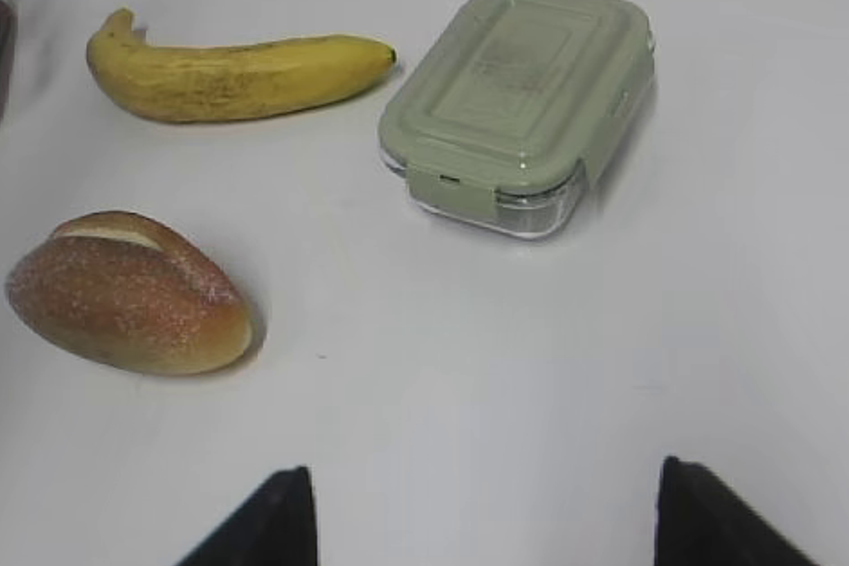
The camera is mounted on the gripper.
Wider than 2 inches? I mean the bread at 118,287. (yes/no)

yes

